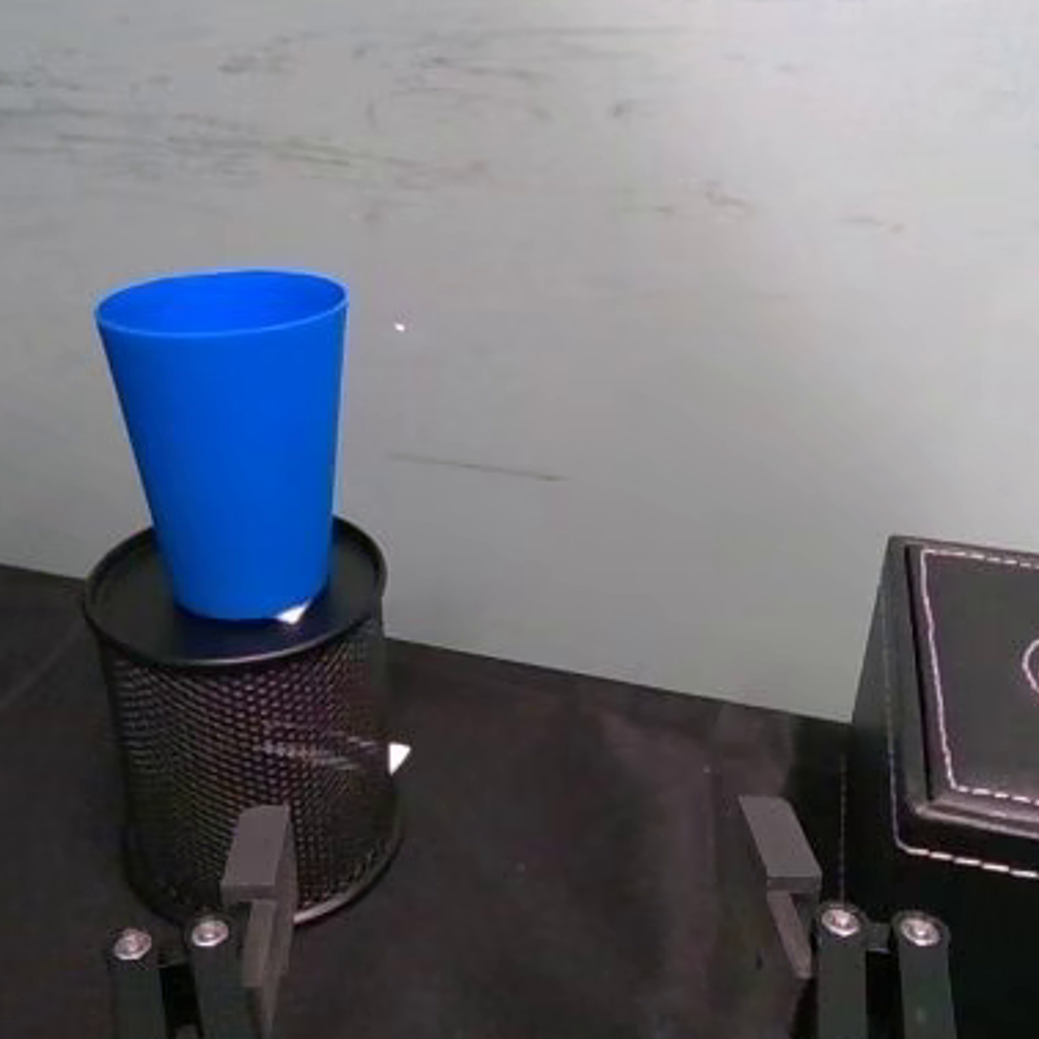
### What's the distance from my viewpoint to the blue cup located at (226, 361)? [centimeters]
24.8 cm

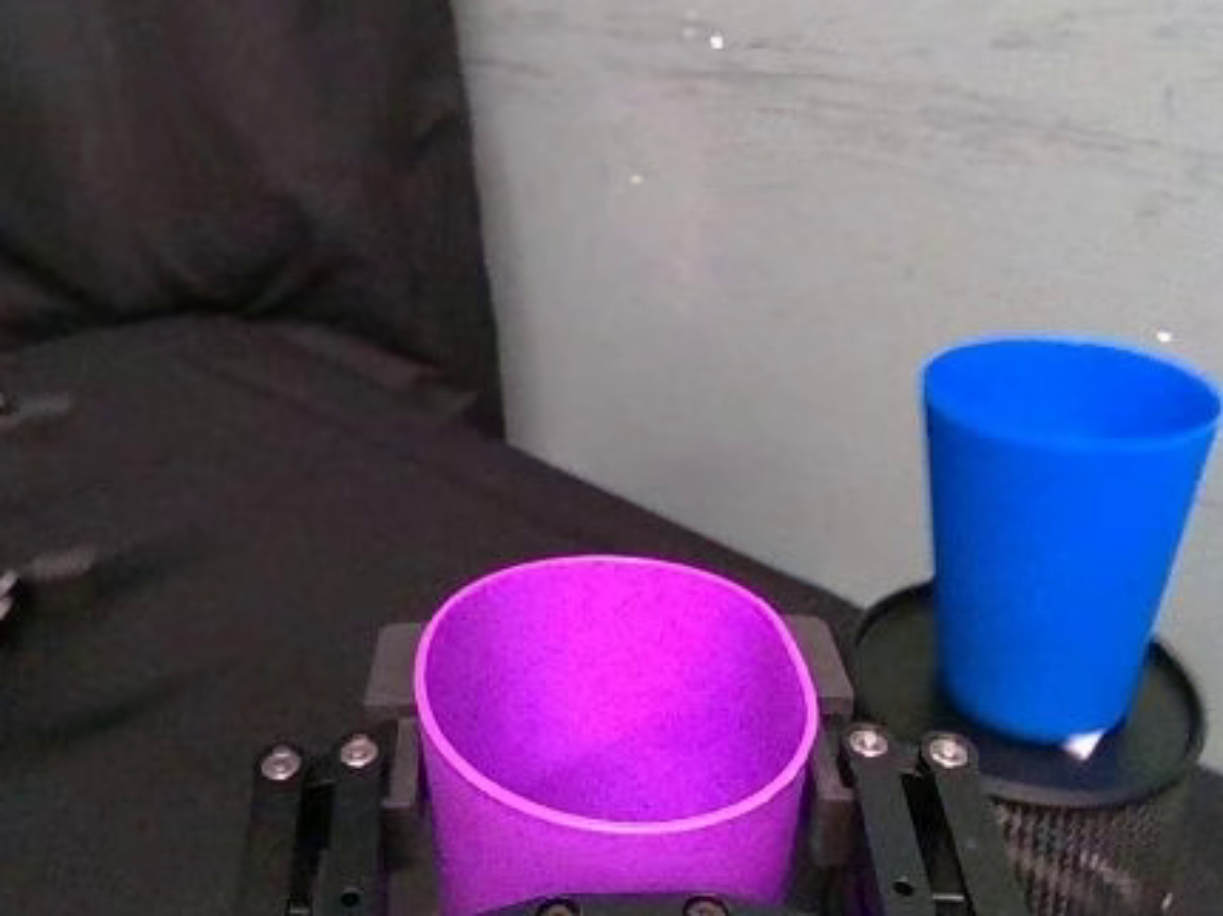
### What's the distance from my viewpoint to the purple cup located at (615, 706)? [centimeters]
16.9 cm

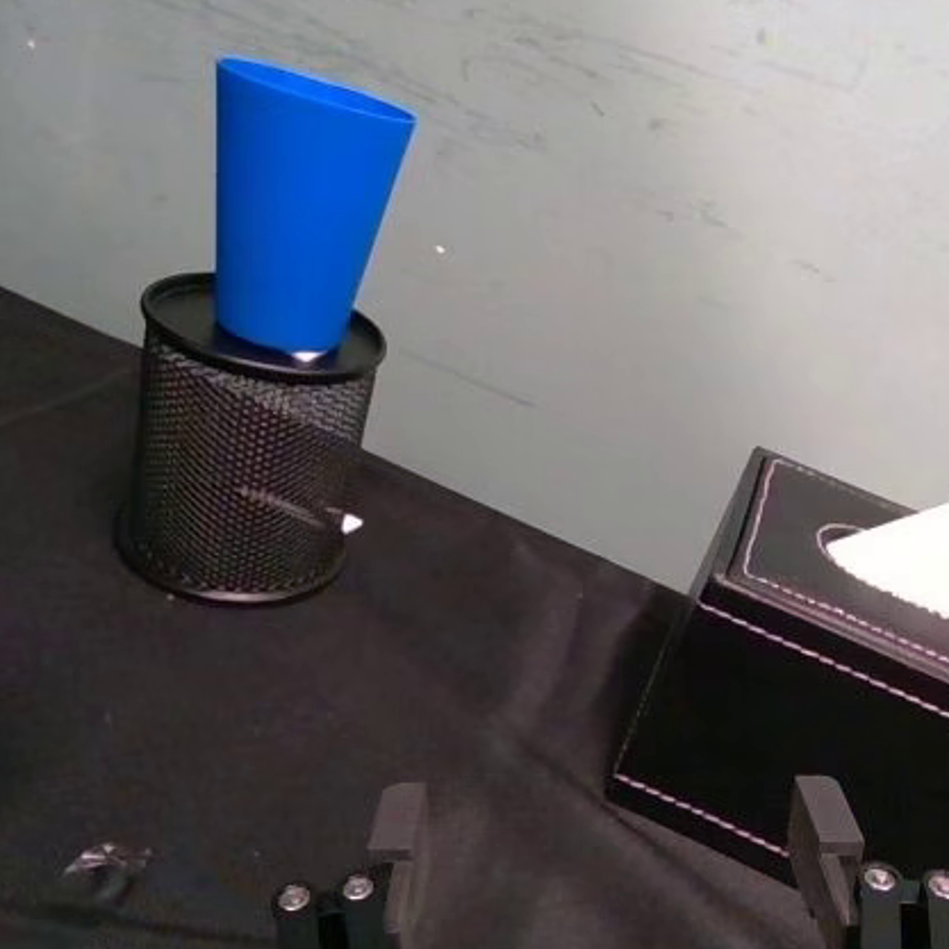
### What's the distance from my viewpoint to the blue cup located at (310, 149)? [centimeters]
26.6 cm

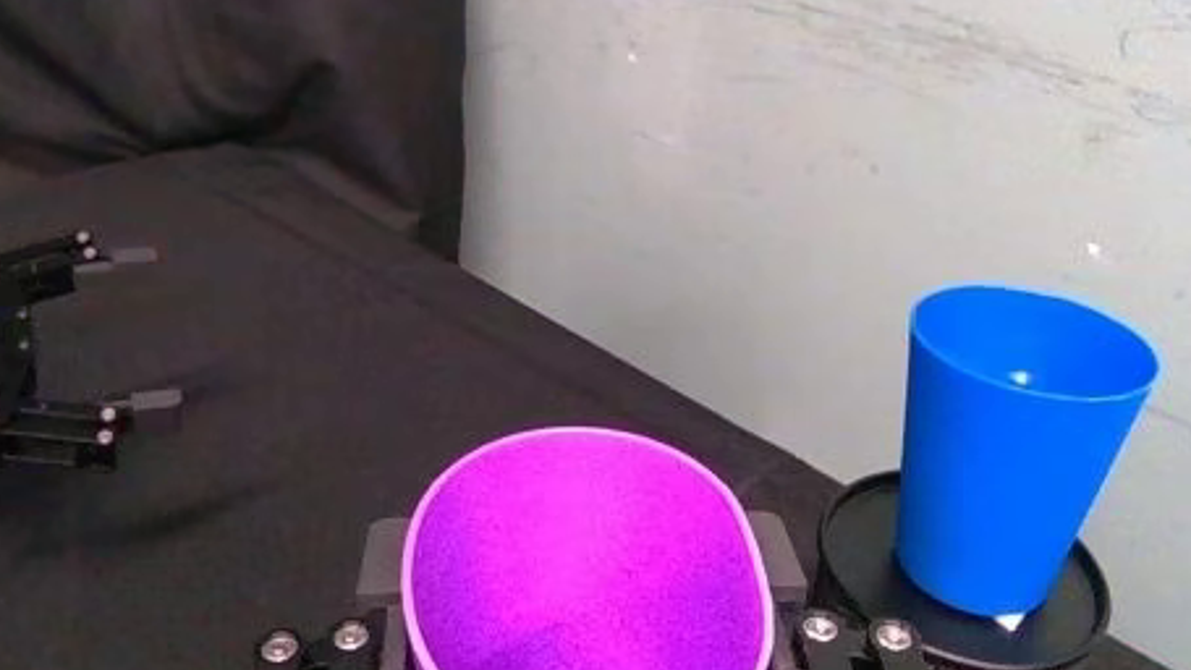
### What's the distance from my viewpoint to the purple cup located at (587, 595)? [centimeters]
16.9 cm

